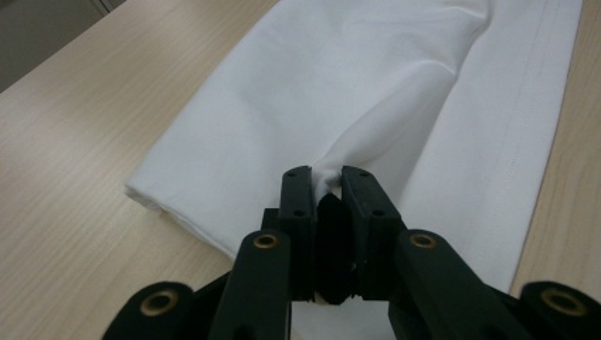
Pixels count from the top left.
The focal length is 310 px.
Query: Depth reading at the white cloth near <355, 99> in centimetres? No need to be exact. Just the number.
Result: 20
Query: Which one is farther, camera-wise: pixel <574, 138> or pixel <403, 64>?
Result: pixel <403, 64>
Query: Can you tell how far pixel <14, 223> is from the camera in centimetres? No need to be exact. Just the number.
Result: 22
Query: Which of these is closer to the viewer: pixel <342, 80> or pixel <95, 291>?
Result: pixel <95, 291>
Query: Depth reading at pixel <362, 87> in centimetres? No need to be exact. Just the number.
Result: 20
Query: Determine whether pixel <515, 182> is positioned at a distance of less than 6 cm from the camera. True or false?
Result: False
